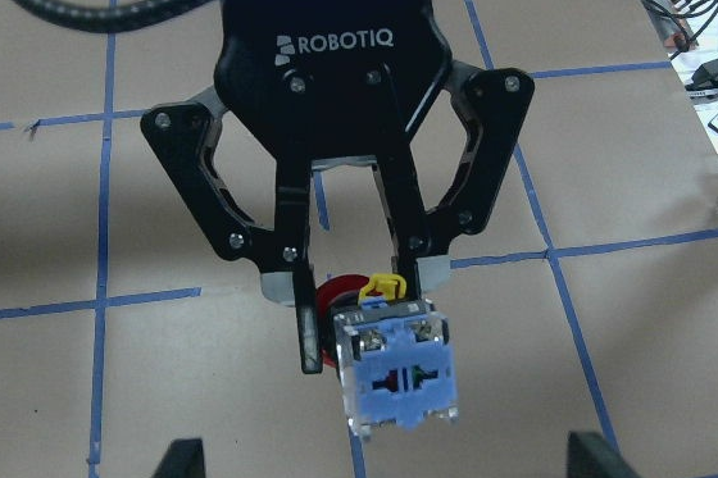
Required end-effector translation to the button @ (403, 374) in cm? right by 0.7, up by 1.5, forward by 2.0
